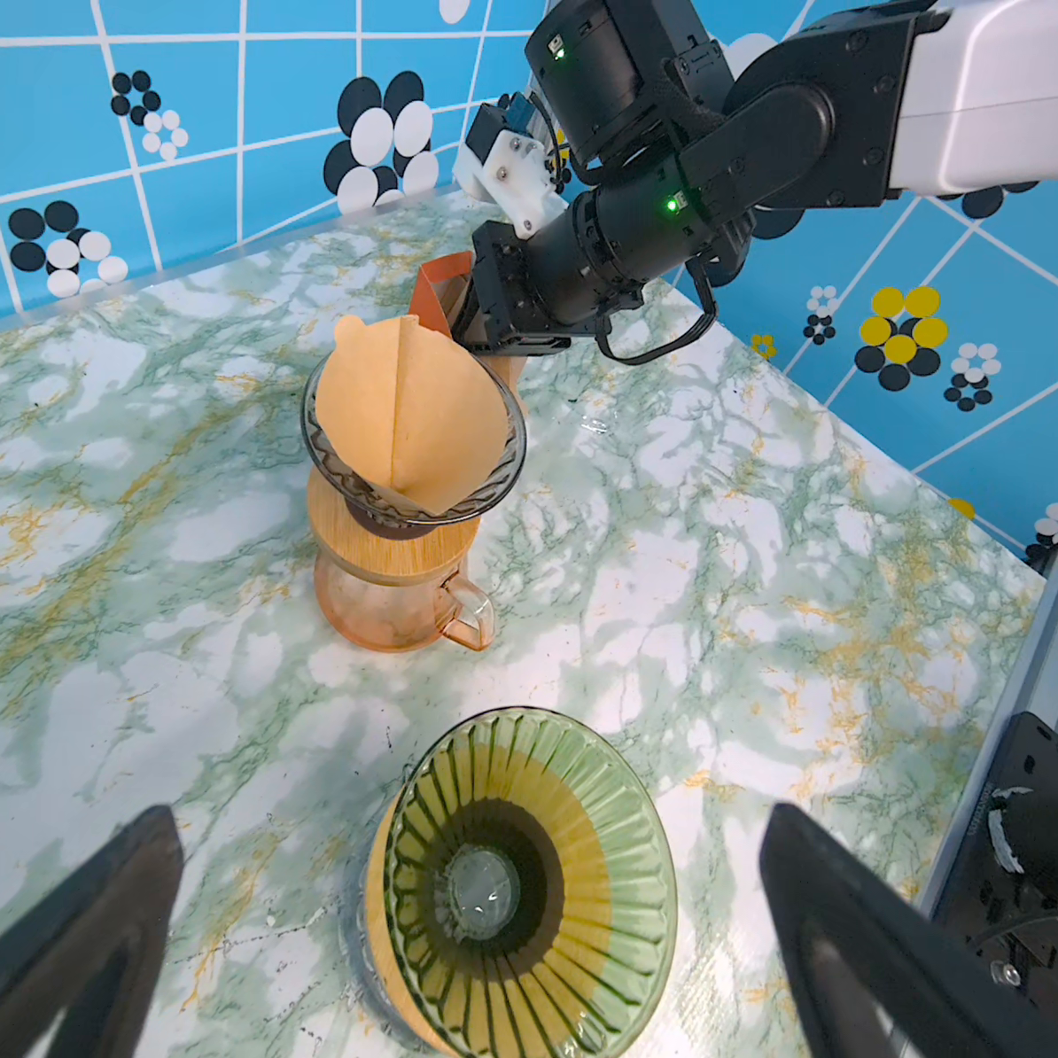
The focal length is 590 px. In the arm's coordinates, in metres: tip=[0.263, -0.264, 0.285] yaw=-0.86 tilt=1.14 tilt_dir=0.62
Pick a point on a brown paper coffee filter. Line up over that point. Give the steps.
Brown paper coffee filter: at (409, 400)
Spot straight below the gripper: (391, 910)
Gap right in the image: about -0.003 m
Gap up in the image: about 0.219 m
Image right, in the arm's axes = (cos(yaw), sin(yaw)) = (cos(-0.86), sin(-0.86)) = (0.652, -0.758)
Image up, in the arm's axes = (-sin(yaw), cos(yaw)) = (0.758, 0.652)
Move = gap right * image right + gap up * image up = -0.003 * (0.652, -0.758) + 0.219 * (0.758, 0.652) = (0.164, 0.145) m
New position = tip + move = (0.263, -0.264) + (0.164, 0.145) = (0.427, -0.119) m
Length of the move = sqrt(0.164^2 + 0.145^2) = 0.219 m
Lined up before the move (within 0.02 m)? 0.219 >= 0.02, so no
